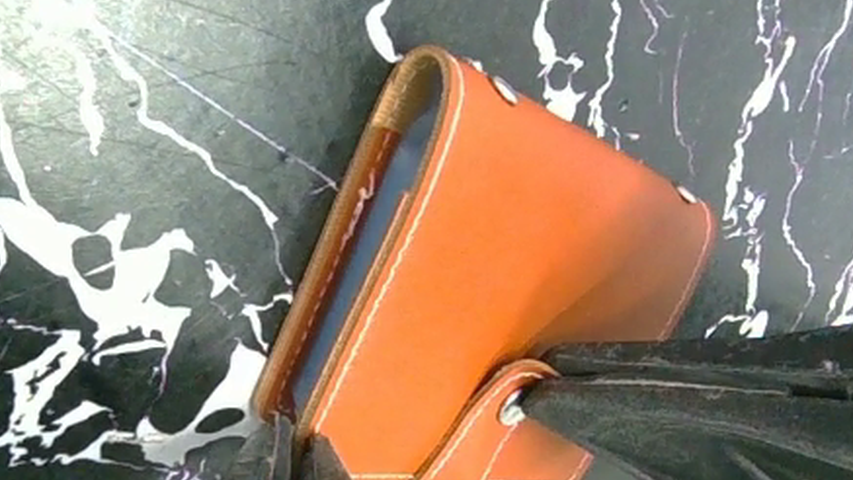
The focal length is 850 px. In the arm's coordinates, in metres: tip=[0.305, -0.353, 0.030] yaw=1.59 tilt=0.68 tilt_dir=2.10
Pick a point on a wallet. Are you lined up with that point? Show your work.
Wallet: pixel (512, 244)
Spot straight below the gripper: (261, 408)
Error right in the image ≈ 0.044 m
Error up in the image ≈ 0.028 m
Image right, in the arm's axes = (cos(yaw), sin(yaw)) = (cos(1.59), sin(1.59)) = (-0.019, 1.000)
Image up, in the arm's axes = (-sin(yaw), cos(yaw)) = (-1.000, -0.019)
Move = error right · image right + error up · image up = 0.044 · (-0.019, 1.000) + 0.028 · (-1.000, -0.019) = (-0.029, 0.043) m
Goal = tip + move = (0.305, -0.353) + (-0.029, 0.043) = (0.276, -0.310) m
Distance to move = √((-0.029)² + 0.043²) = 0.052 m
Lined up (within 0.02 m)? 0.052 ≥ 0.02, so no
